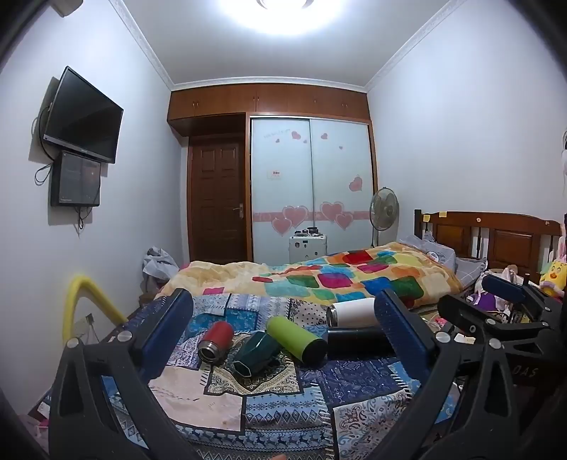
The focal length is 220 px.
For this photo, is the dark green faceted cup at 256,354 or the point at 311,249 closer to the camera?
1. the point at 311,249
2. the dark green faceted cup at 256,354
2
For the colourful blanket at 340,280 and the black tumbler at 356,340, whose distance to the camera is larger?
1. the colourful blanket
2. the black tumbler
1
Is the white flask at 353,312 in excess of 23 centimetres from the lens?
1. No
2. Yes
2
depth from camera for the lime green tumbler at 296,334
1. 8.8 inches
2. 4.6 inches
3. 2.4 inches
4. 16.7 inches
4
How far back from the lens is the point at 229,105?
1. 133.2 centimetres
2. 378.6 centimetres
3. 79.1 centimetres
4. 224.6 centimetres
4
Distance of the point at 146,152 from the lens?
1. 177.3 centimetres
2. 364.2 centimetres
1
